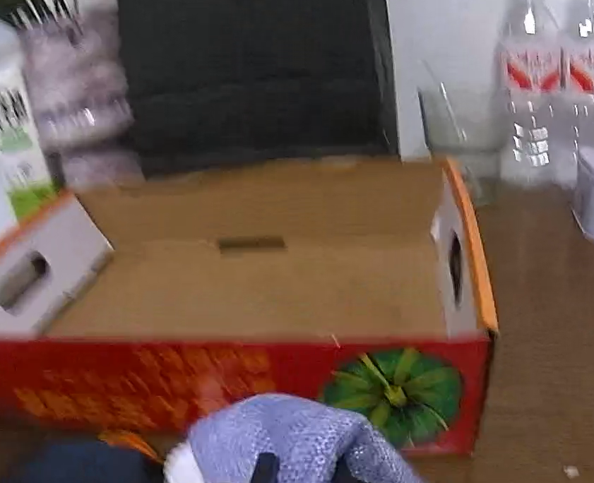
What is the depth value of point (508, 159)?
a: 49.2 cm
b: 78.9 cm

a: 49.2 cm

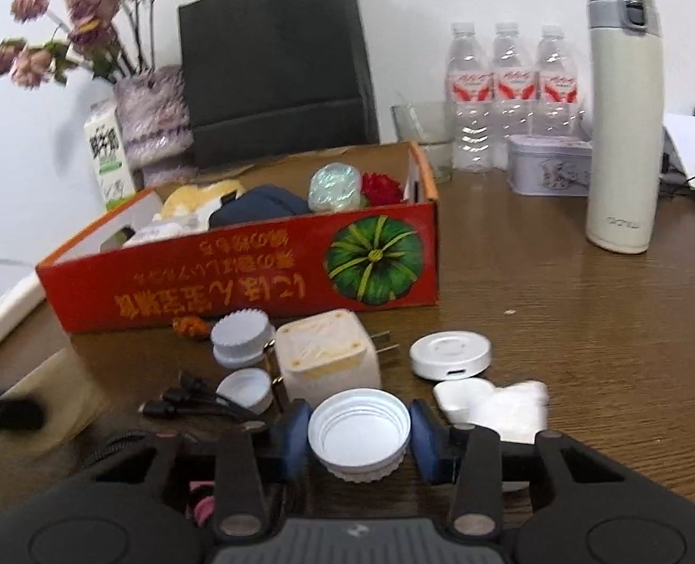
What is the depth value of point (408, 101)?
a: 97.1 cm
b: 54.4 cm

b: 54.4 cm

